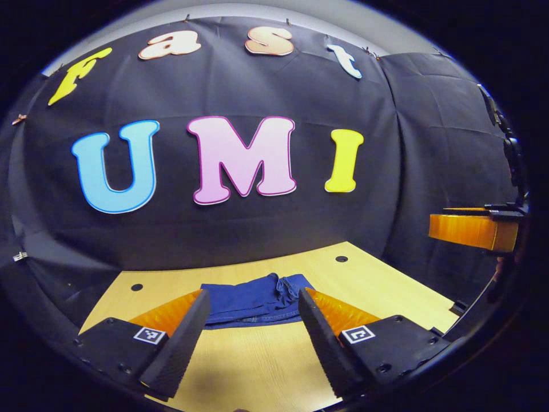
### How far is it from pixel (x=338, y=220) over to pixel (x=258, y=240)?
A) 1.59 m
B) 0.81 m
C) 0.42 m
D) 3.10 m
C

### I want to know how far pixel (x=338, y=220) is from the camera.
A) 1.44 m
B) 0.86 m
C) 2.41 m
B

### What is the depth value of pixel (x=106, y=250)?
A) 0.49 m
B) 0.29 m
A

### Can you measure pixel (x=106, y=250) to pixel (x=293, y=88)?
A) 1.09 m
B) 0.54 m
A

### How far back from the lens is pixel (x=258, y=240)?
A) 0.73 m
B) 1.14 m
A

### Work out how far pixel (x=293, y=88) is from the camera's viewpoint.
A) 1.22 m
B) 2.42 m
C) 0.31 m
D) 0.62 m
D

